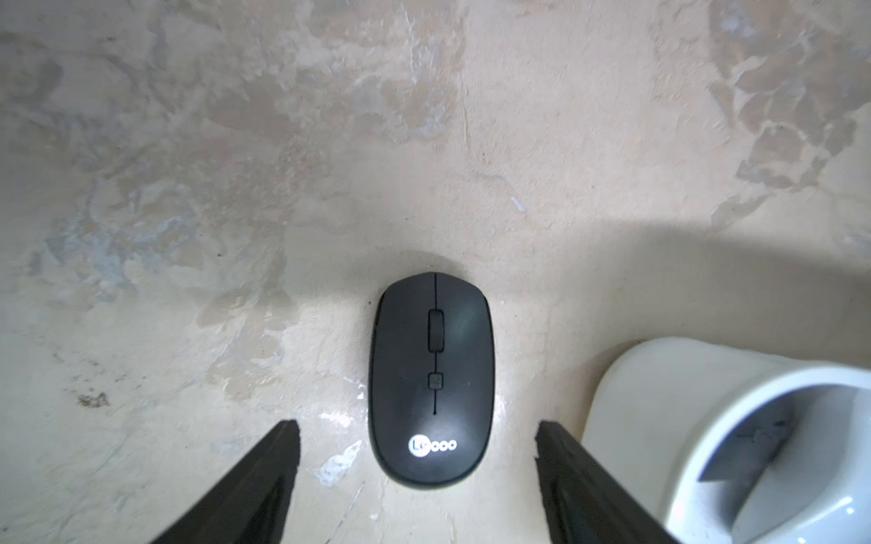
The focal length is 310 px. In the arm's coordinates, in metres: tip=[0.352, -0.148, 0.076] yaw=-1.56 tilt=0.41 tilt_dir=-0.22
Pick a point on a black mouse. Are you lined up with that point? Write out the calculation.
Black mouse: at (431, 376)
Going straight down, the gripper lands at: (416, 388)
Error right in the image: about 0.006 m
Error up in the image: about 0.004 m
Image right, in the arm's axes = (cos(yaw), sin(yaw)) = (cos(-1.56), sin(-1.56)) = (0.011, -1.000)
Image up, in the arm's axes = (-sin(yaw), cos(yaw)) = (1.000, 0.011)
Move = error right * image right + error up * image up = 0.006 * (0.011, -1.000) + 0.004 * (1.000, 0.011) = (0.004, -0.006) m
Goal = tip + move = (0.352, -0.148) + (0.004, -0.006) = (0.356, -0.154) m
Length of the move = sqrt(0.004^2 + (-0.006)^2) = 0.007 m
Lined up (within 0.02 m)? 0.007 < 0.02, so yes
